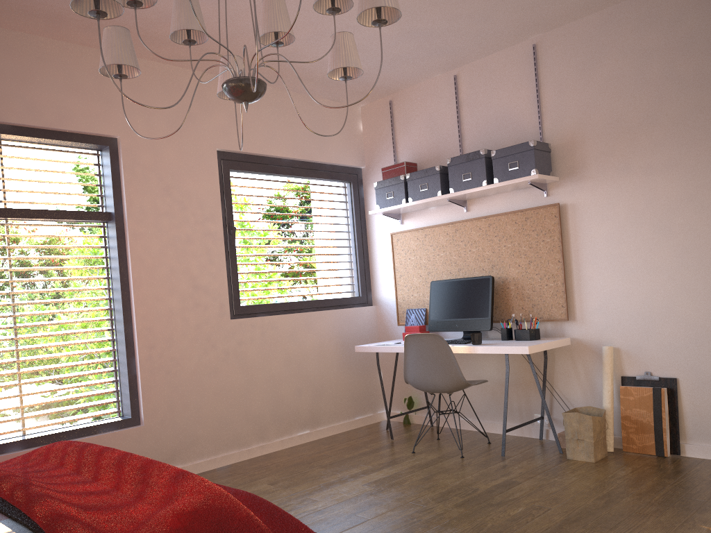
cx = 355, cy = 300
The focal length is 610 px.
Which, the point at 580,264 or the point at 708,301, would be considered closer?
the point at 708,301

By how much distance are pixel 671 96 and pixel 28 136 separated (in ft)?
12.9

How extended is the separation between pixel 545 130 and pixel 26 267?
3.59 m

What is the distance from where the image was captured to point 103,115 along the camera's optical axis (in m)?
4.03

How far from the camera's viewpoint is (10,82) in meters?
3.65

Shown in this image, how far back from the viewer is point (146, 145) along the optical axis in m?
4.23

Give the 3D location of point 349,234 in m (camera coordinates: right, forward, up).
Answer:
(-0.05, 5.62, 0.60)

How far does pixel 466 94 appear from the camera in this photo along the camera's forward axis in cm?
486

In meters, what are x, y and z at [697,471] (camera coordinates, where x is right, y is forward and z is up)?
(1.96, 3.53, -0.98)

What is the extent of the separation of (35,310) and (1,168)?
89 cm

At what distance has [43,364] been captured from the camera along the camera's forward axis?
3860mm

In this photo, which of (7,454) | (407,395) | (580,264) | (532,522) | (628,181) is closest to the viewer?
(532,522)

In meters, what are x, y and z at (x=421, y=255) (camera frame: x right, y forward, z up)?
(0.56, 5.22, 0.38)

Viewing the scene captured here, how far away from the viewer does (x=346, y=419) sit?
537cm

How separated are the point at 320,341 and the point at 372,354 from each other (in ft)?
2.09

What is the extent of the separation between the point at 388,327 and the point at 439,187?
1.47m

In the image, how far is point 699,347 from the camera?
3752mm

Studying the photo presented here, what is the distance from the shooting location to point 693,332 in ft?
12.4

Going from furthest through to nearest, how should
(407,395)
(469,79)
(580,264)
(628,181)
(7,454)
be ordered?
(407,395) → (469,79) → (580,264) → (628,181) → (7,454)

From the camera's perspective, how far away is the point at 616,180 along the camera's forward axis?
4053 mm

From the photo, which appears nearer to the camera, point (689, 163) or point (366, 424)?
point (689, 163)

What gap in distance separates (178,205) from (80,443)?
2223 millimetres

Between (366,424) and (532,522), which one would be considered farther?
(366,424)
